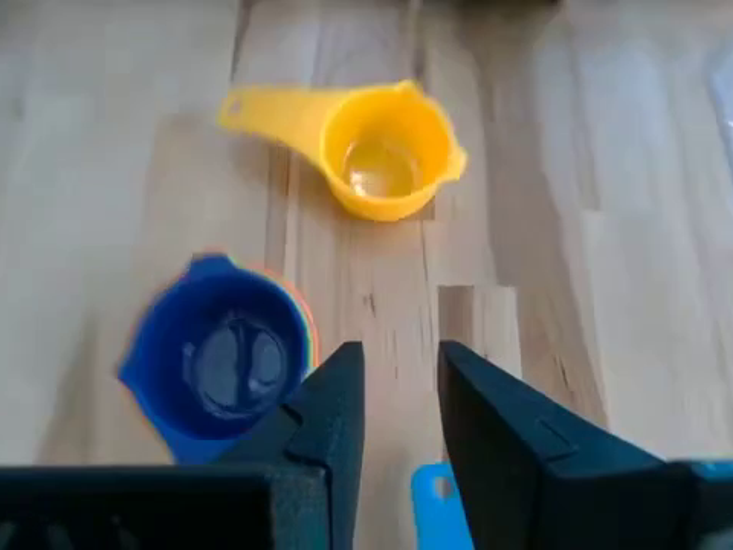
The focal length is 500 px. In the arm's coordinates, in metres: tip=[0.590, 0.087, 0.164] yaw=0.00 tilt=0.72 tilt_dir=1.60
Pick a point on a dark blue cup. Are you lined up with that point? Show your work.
Dark blue cup: pixel (228, 355)
Where the gripper would land if lowered straight down: (388, 419)
Offset right in the picture ≈ -0.082 m
Offset up in the picture ≈ 0.031 m
Picture right, in the arm's axes = (cos(yaw), sin(yaw)) = (cos(0.00), sin(0.00)) = (1.000, 0.000)
Picture up, in the arm's axes = (-sin(yaw), cos(yaw)) = (0.000, 1.000)
Move = offset right × picture right + offset up × picture up = -0.082 × (1.000, 0.000) + 0.031 × (0.000, 1.000) = (-0.082, 0.031) m
Target = tip + move = (0.590, 0.087) + (-0.082, 0.031) = (0.508, 0.118) m
Length of the move = √((-0.082)² + 0.031²) = 0.088 m
Lined up (within 0.02 m)? 0.088 ≥ 0.02, so no
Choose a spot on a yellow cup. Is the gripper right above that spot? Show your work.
Yellow cup: pixel (381, 148)
Where the gripper would land if lowered straight down: (388, 419)
Offset right in the picture ≈ -0.001 m
Offset up in the picture ≈ 0.157 m
Picture right, in the arm's axes = (cos(yaw), sin(yaw)) = (cos(0.00), sin(0.00)) = (1.000, 0.000)
Picture up, in the arm's axes = (-sin(yaw), cos(yaw)) = (0.000, 1.000)
Move = offset right × picture right + offset up × picture up = -0.001 × (1.000, 0.000) + 0.157 × (0.000, 1.000) = (-0.001, 0.157) m
Target = tip + move = (0.590, 0.087) + (-0.001, 0.157) = (0.589, 0.244) m
Length of the move = √((-0.001)² + 0.157²) = 0.157 m
Lined up (within 0.02 m)? 0.157 ≥ 0.02, so no
